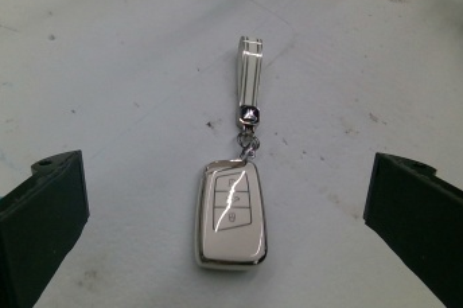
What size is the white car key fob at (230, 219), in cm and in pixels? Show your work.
True size ≈ 6.5 cm
Edges: (230, 160), (230, 269)
Apparent size = 269 − 160 = 109 px
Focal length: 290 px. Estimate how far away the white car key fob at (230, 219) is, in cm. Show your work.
Depth = focal length × true size / apparent size = 290 × 6.5 / 109 = 17.3 cm
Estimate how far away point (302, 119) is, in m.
0.238
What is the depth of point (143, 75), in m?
0.238
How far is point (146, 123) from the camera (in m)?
0.214
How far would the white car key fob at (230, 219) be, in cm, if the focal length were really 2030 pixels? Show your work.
Depth = focal length × true size / apparent size = 2030 × 6.5 / 109 = 121.1 cm
